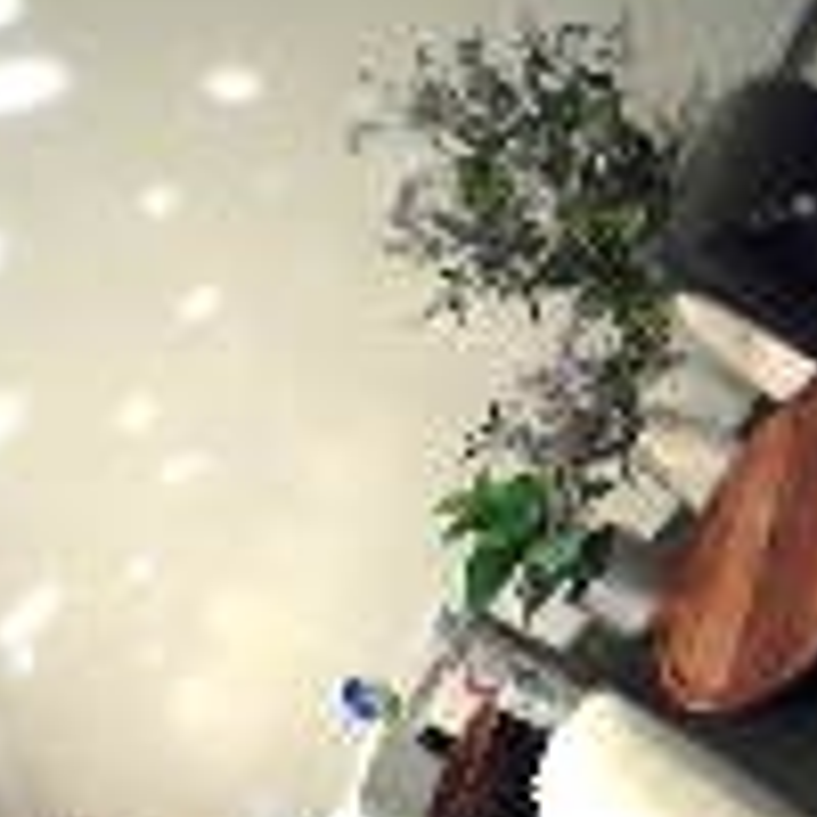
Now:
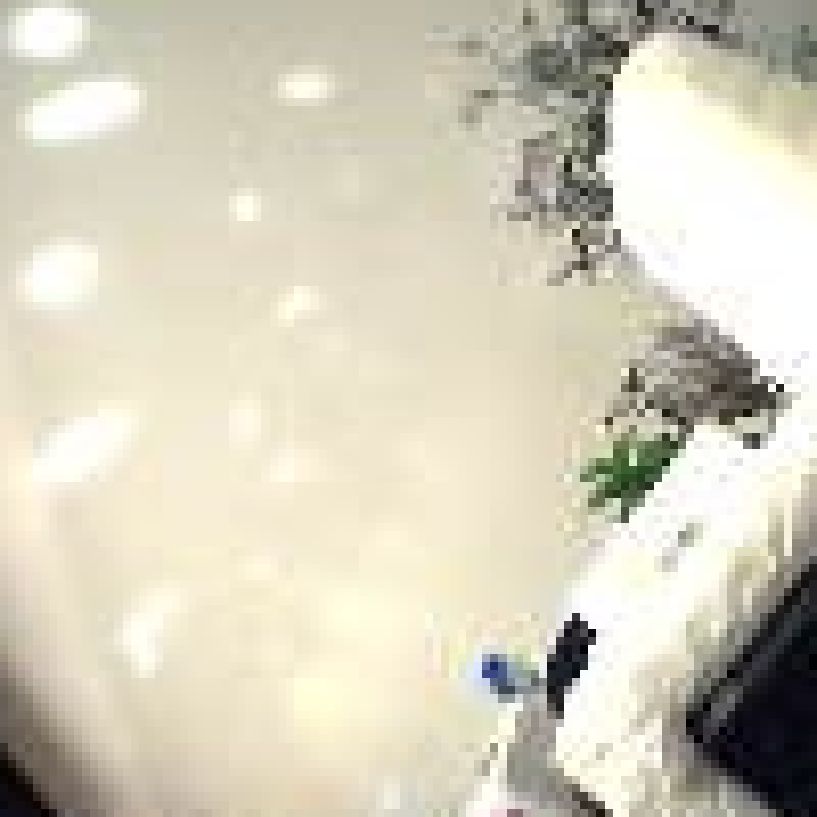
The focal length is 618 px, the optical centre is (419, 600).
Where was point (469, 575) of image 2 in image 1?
[344, 585]
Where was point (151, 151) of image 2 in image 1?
[69, 135]
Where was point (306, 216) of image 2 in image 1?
[208, 222]
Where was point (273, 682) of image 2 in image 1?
[148, 688]
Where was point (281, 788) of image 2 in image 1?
[155, 796]
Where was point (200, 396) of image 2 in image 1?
[88, 392]
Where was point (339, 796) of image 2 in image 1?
[212, 805]
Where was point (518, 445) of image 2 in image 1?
[399, 467]
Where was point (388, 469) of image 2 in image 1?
[270, 481]
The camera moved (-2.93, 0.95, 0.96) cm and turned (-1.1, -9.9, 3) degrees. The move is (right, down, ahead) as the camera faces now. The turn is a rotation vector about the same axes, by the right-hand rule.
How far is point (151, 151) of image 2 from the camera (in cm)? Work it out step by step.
Same point in image 1: (69, 135)
Lens distortion: too large to triangulate
Depth ≈ 77.4 cm
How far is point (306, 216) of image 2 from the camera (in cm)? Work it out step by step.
Same point in image 1: (208, 222)
Lens distortion: too large to triangulate
Depth ≈ 77.5 cm
